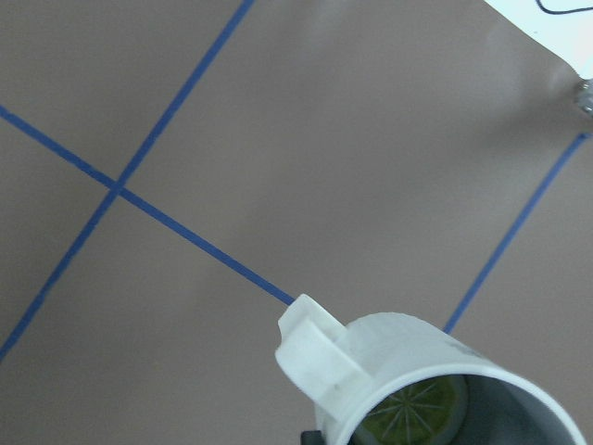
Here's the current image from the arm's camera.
In the real scene, pixel <331, 122> and pixel <174, 94> are separated by 0.17 m, point to point.
In the real scene, pixel <509, 164> and pixel <427, 313> are separated by 0.20 m, point to point.
In the real scene, pixel <113, 394> and pixel <264, 156> are separated by 0.31 m, point to point.
The distance from the camera to pixel <331, 122> is 0.48 m.
